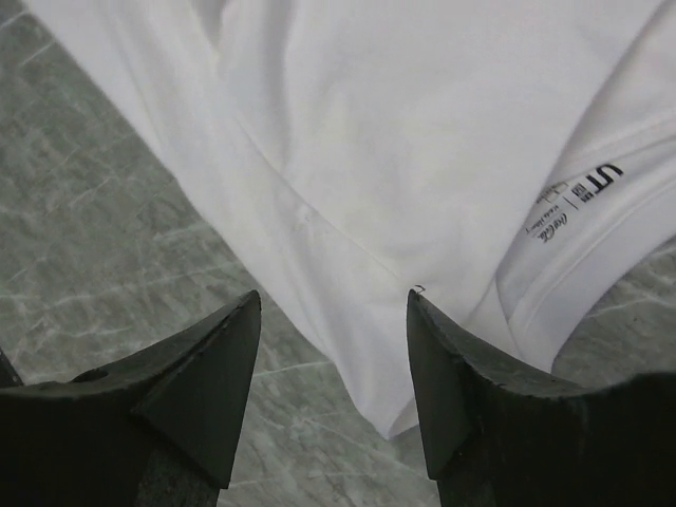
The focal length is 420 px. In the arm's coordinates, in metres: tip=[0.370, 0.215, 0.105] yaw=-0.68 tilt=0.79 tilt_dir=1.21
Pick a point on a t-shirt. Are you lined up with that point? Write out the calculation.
T-shirt: at (470, 150)
Going straight down, the gripper lands at: (384, 265)
Gap right in the image ~ 0.043 m
Gap up in the image ~ 0.061 m
Image right, in the arm's axes = (cos(yaw), sin(yaw)) = (cos(-0.68), sin(-0.68)) = (0.778, -0.629)
Image up, in the arm's axes = (-sin(yaw), cos(yaw)) = (0.629, 0.778)
Move = gap right * image right + gap up * image up = 0.043 * (0.778, -0.629) + 0.061 * (0.629, 0.778) = (0.072, 0.020) m
New position = tip + move = (0.370, 0.215) + (0.072, 0.020) = (0.442, 0.235) m
Distance to move = sqrt(0.072**2 + 0.020**2) = 0.075 m
Lined up (within 0.02 m)? 0.075 >= 0.02, so no
